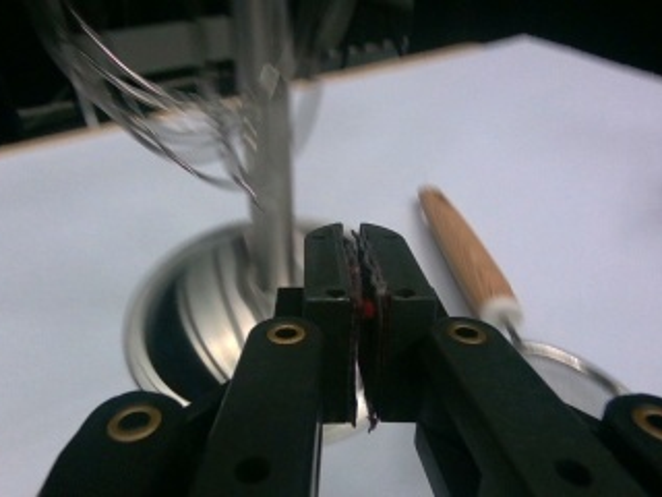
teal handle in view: nope
